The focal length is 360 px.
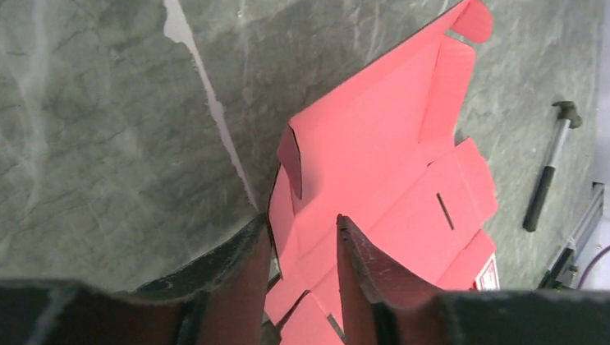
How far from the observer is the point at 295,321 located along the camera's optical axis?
192mm

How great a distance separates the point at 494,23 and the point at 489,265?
0.703 ft

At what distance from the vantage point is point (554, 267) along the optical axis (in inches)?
20.16

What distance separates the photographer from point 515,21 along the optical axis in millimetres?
314

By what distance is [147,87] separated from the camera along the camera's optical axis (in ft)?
0.44

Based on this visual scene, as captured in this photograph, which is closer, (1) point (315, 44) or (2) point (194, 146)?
(2) point (194, 146)

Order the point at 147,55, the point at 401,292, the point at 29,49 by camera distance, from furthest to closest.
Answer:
the point at 147,55, the point at 29,49, the point at 401,292

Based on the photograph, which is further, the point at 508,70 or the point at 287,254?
the point at 508,70

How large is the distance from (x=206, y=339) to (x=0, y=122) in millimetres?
97

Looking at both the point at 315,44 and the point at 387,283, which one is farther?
the point at 315,44

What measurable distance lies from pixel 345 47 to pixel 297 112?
0.05 meters

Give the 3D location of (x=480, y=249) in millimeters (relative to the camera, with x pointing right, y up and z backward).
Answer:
(147, -64, -288)

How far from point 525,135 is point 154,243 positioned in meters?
0.38

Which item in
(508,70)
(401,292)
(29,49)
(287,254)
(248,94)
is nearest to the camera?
(401,292)

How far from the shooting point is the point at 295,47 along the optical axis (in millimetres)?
173

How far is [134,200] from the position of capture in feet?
0.45

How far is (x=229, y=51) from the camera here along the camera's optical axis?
15.3 cm

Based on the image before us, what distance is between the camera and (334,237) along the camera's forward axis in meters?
0.20

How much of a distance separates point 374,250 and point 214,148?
3.39 inches

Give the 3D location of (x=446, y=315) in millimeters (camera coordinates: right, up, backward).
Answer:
(15, -16, -38)

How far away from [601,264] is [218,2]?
2.912 ft

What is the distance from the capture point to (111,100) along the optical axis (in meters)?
0.13

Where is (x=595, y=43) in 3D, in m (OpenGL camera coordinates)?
(0.410, 0.181, -0.482)
